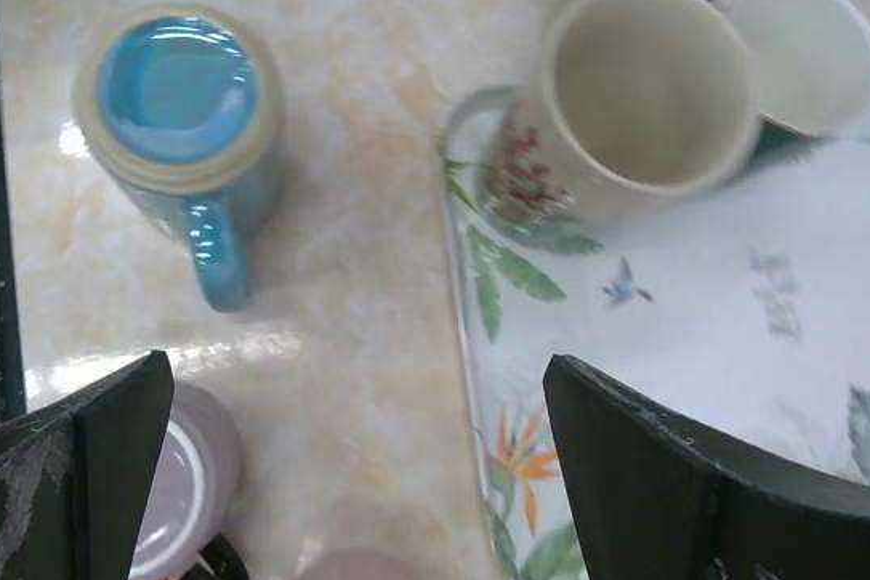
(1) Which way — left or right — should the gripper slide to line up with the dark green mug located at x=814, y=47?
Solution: right
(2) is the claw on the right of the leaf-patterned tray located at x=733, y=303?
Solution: no
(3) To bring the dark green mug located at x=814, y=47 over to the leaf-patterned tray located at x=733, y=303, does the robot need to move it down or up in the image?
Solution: down
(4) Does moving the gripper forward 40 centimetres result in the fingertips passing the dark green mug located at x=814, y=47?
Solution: yes
